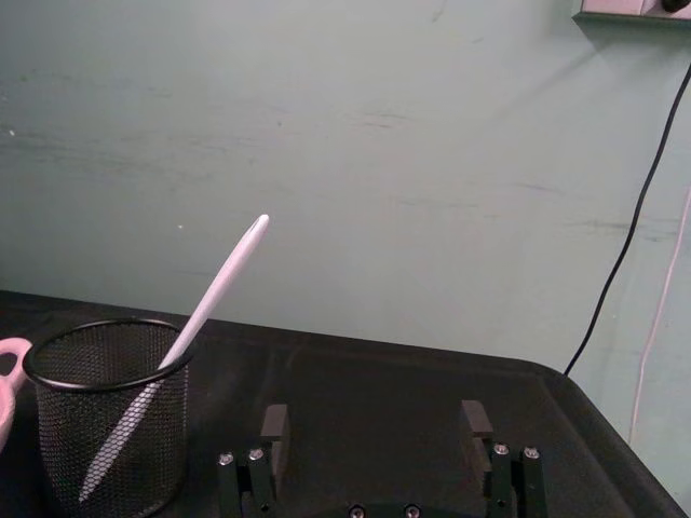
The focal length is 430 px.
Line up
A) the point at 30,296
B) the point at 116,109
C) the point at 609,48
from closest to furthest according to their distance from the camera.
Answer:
the point at 30,296, the point at 609,48, the point at 116,109

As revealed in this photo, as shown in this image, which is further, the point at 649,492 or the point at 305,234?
the point at 305,234

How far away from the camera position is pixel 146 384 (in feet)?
0.75

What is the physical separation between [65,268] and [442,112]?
0.81m

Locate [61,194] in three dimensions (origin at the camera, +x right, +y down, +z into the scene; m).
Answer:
(-0.560, -0.130, 0.831)

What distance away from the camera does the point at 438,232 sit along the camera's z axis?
0.81m

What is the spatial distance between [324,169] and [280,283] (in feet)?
0.79

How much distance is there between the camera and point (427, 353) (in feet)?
1.66

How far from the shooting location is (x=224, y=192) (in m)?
0.81

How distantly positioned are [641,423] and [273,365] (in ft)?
2.92

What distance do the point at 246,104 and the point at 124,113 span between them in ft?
0.76

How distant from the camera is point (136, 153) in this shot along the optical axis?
79.9 centimetres

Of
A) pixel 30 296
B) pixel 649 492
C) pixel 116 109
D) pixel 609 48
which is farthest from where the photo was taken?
pixel 116 109

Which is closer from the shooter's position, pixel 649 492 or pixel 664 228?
pixel 649 492

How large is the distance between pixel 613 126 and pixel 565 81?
122mm

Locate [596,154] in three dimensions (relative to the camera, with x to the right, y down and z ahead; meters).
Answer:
(0.455, -0.191, 0.763)

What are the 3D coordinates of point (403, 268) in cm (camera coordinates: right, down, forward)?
(11.4, 1.5, 83.1)

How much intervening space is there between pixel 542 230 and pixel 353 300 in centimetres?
38.6

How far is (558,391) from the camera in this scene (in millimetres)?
463

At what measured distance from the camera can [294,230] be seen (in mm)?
822

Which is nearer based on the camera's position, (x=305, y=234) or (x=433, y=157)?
(x=433, y=157)

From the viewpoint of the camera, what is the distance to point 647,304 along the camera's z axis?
0.84m

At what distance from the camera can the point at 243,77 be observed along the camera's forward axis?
752 mm
